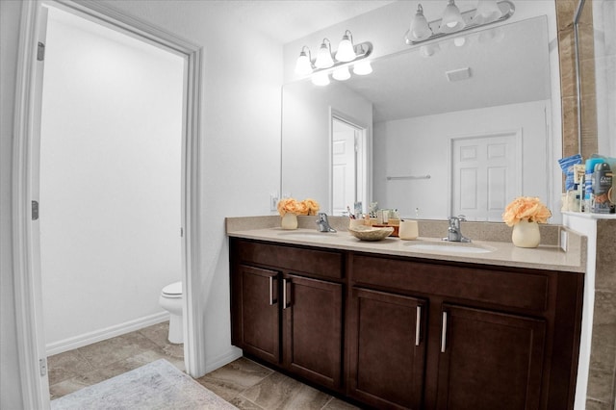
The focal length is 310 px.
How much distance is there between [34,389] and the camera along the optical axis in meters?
1.37

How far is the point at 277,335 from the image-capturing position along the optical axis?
187cm

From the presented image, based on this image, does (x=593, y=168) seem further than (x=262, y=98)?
No

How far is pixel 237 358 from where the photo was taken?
2.16 m

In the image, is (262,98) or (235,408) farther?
(262,98)

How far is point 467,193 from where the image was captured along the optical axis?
1.78 meters

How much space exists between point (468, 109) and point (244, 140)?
145 cm

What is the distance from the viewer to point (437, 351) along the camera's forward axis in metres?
1.32

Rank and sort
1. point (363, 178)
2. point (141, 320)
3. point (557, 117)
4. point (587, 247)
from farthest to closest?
point (141, 320), point (363, 178), point (557, 117), point (587, 247)

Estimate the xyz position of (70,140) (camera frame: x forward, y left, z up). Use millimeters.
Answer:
(2279, 1738, 469)

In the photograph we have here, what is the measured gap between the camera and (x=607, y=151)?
45.9 inches

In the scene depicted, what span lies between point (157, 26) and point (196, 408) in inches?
81.5

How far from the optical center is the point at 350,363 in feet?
5.16

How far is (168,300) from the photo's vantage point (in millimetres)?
2332

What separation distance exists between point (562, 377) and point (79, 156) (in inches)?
120

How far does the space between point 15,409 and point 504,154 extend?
8.54 feet

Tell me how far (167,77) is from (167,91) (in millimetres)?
135

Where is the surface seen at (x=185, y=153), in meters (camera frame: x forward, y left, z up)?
(1.92, 0.76, 0.32)

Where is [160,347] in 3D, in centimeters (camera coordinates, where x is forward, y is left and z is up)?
(231, 110, -106)

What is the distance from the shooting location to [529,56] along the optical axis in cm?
161

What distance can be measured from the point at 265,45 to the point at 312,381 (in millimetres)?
2336

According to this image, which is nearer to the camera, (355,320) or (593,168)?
(593,168)

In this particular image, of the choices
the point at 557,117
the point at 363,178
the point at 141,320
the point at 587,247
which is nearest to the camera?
the point at 587,247
